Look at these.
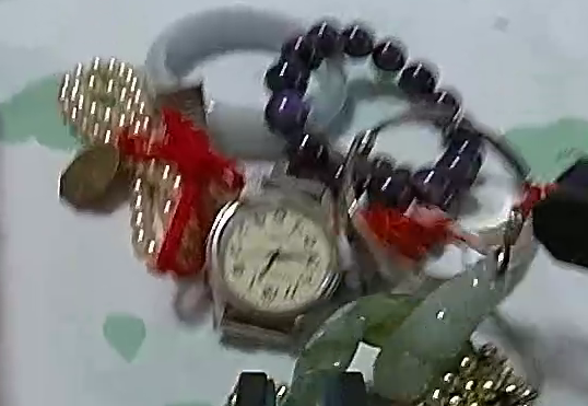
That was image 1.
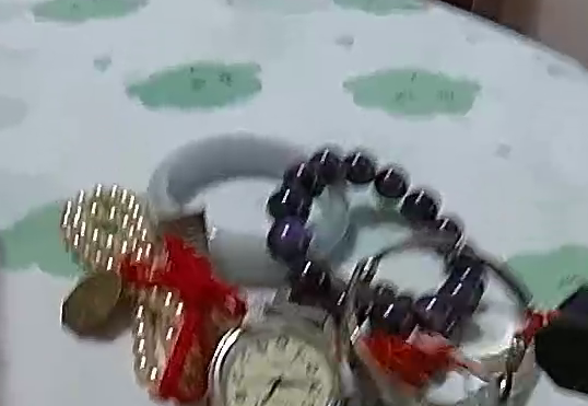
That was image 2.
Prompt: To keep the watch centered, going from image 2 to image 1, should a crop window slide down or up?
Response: Up

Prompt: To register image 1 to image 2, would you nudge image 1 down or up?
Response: Down

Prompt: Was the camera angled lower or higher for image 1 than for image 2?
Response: Lower

